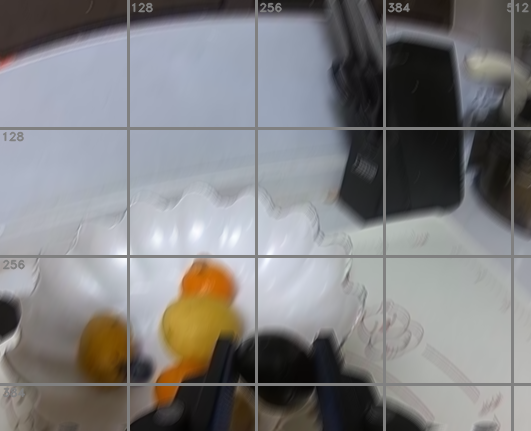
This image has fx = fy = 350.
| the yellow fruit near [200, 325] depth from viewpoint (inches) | 9.1 |
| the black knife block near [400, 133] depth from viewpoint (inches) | 14.3 |
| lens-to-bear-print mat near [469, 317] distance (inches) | 11.6 |
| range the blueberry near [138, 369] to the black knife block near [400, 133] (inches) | 13.6 |
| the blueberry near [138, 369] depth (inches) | 9.4 |
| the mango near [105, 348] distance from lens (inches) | 9.0 |
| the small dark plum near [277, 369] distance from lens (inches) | 3.9 |
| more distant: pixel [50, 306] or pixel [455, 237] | pixel [455, 237] |
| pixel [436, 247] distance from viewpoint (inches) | 15.4 |
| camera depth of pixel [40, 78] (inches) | 12.6 |
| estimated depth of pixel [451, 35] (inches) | 18.3 |
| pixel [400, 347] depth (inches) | 10.8 |
